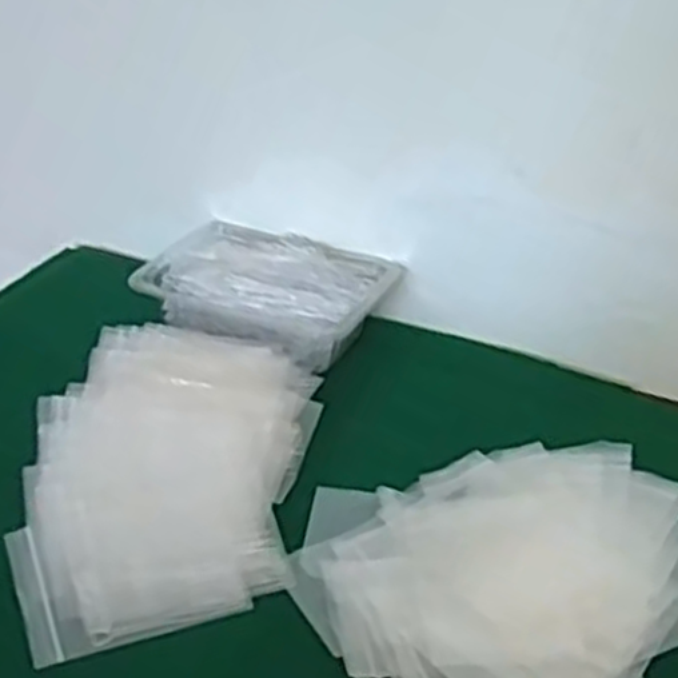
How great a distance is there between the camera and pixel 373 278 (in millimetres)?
789

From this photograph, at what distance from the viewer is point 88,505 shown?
0.596 metres

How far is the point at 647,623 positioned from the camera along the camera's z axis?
1.821ft

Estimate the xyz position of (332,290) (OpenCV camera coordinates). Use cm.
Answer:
(-0.5, -3.4, 77.4)

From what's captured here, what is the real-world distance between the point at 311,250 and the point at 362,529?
273mm

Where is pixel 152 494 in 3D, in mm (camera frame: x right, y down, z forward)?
(-109, 91, 606)

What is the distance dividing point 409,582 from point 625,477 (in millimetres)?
159

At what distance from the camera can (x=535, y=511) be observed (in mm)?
617

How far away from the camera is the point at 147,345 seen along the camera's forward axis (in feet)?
2.313

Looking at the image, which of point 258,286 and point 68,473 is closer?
point 68,473

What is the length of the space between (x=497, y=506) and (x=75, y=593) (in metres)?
0.250

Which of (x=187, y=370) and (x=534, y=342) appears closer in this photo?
(x=187, y=370)

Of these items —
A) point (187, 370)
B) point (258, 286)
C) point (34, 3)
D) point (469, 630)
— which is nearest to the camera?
point (469, 630)

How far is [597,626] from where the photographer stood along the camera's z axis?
549mm

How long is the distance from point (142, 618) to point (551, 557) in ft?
0.761

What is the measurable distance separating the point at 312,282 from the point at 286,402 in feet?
0.448

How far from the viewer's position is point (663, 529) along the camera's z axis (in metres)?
0.606

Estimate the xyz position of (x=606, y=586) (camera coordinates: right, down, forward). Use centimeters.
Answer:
(14.6, 13.6, 56.8)

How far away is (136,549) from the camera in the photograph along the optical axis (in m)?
0.585

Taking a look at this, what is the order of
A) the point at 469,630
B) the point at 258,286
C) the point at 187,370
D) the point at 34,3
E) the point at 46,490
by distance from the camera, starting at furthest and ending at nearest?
the point at 34,3, the point at 258,286, the point at 187,370, the point at 46,490, the point at 469,630

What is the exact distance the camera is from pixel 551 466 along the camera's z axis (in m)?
0.648

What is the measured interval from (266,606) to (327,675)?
6.0 cm

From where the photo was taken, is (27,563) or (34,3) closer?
(27,563)
